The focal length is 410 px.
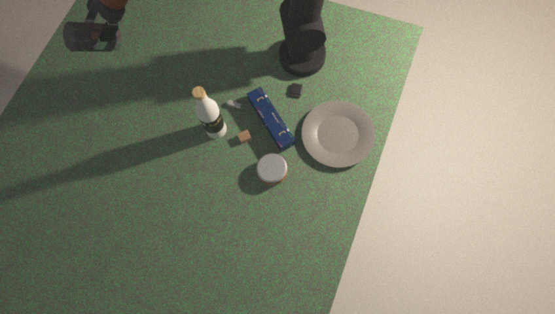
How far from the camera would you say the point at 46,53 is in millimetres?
1338

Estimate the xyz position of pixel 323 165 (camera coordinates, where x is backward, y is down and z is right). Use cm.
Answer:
(-116.1, 2.5, 13.0)

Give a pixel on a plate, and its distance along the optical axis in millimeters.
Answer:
[338, 133], 1186 millimeters

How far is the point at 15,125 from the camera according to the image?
125.6cm

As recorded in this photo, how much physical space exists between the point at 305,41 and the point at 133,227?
0.692m

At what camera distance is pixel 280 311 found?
3.408 ft

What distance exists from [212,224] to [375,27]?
79.3cm

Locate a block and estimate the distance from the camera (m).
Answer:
(244, 137), 1.182 m

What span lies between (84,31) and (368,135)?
30.93 inches

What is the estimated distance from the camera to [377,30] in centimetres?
130.1

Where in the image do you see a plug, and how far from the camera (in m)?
(296,90), 1.233 m

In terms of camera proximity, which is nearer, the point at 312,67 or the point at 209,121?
the point at 209,121

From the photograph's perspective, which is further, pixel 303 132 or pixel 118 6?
pixel 303 132

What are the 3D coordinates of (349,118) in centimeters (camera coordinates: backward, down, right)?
(-120.0, -11.2, 21.1)

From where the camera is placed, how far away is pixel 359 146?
1.166 m

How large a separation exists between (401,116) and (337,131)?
1.131 metres

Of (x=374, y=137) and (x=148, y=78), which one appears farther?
(x=148, y=78)

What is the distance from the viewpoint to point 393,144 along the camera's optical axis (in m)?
2.148

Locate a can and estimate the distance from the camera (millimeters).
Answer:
[271, 169], 1129 millimeters

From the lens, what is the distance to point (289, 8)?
3.483 ft

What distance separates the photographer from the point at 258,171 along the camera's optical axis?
1129 millimetres
